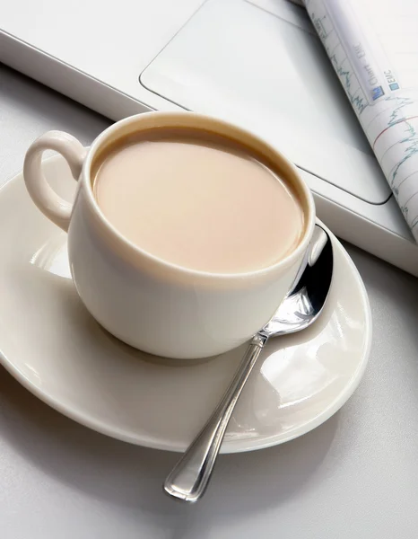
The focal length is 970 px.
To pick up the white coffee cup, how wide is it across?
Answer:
0.084 meters.
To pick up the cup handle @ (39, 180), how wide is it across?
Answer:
0.021 meters.
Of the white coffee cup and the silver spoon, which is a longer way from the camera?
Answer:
The silver spoon.
